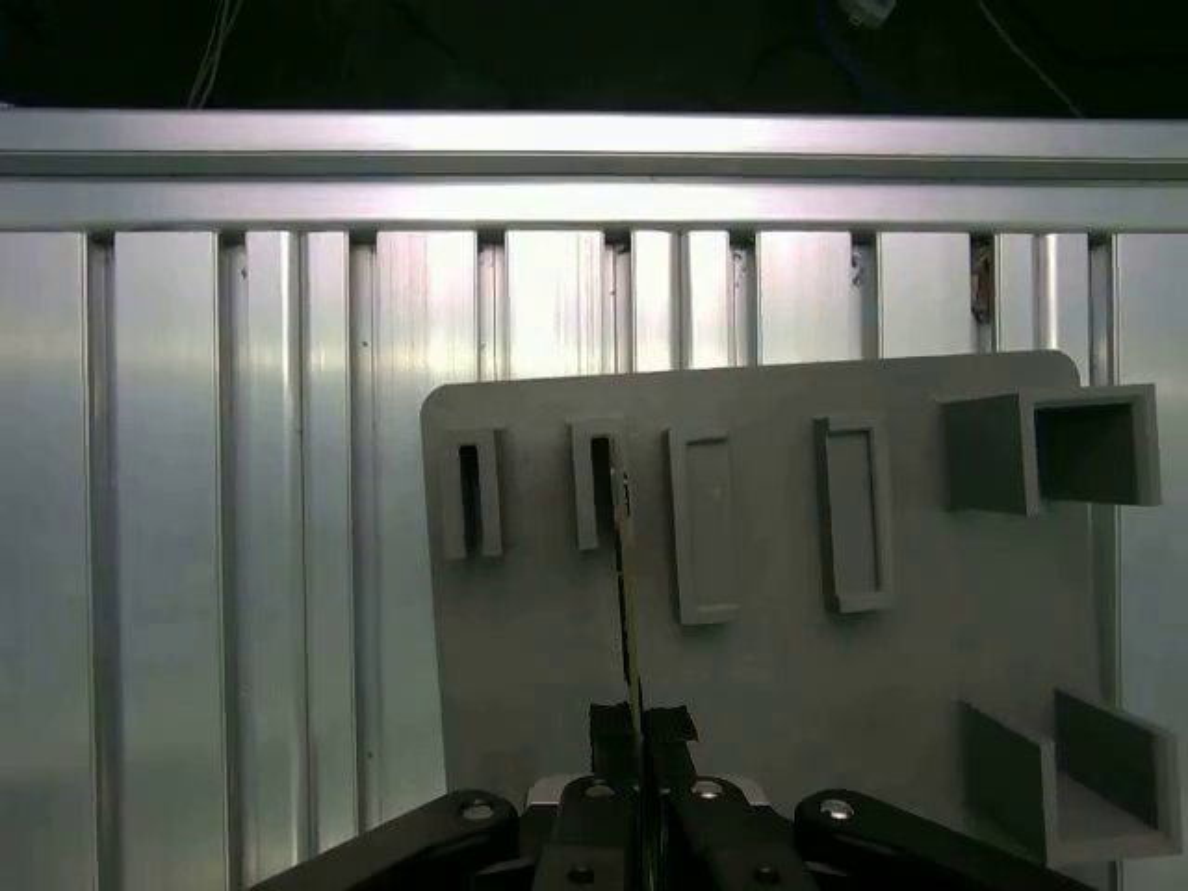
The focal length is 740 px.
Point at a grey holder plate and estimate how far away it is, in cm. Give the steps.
Position in the image: (826, 611)
Opposite edges: (437, 615), (1090, 588)
Span in pixels = sqrt((1090 - 437)^2 + (615 - 588)^2) = 654 px
Physical span ≈ 20.6 cm
Distance = focal length * physical span / span in pixels = 740 * 20.6 / 654 = 23.3 cm
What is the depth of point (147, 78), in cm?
103.3
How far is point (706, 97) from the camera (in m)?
1.056
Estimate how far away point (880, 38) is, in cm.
107.0
